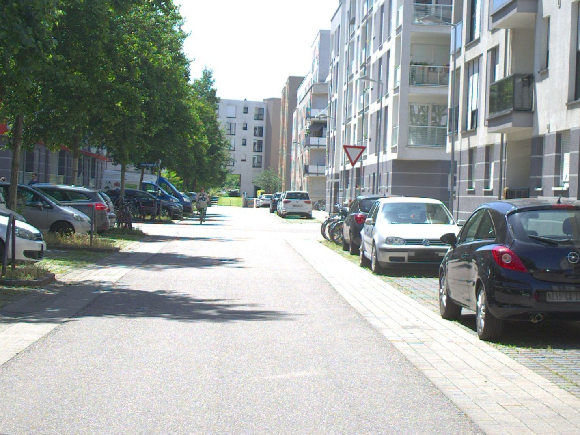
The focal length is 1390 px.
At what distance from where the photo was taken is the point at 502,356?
13.1 meters

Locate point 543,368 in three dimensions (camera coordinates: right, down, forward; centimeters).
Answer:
(222, 131, 1221)

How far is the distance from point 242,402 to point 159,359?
2.59m

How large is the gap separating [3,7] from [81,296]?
14.4 feet

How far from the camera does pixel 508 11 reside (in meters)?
37.3

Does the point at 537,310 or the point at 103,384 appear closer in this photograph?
the point at 103,384

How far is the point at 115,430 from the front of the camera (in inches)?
339

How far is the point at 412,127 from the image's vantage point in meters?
64.1

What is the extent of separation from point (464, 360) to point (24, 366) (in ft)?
13.0

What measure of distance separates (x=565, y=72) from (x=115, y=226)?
43.9 ft

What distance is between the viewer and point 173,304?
1835 centimetres

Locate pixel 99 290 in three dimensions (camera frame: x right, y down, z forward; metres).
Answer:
(-2.79, 1.06, 20.29)

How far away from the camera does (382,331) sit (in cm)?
1507

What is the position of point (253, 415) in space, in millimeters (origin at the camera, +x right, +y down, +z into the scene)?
(-246, 1324, 9364)

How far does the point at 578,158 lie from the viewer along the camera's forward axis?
31873 millimetres

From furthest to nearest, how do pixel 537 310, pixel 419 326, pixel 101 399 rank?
pixel 419 326
pixel 537 310
pixel 101 399

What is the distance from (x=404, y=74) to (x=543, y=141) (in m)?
29.3

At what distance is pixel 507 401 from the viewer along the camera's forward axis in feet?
33.5

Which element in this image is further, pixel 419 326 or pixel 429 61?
pixel 429 61

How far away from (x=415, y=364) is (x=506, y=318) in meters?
1.99

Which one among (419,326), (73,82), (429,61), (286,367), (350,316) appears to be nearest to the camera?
(286,367)

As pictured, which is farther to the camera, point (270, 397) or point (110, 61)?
point (110, 61)

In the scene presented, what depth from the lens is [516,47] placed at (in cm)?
3910
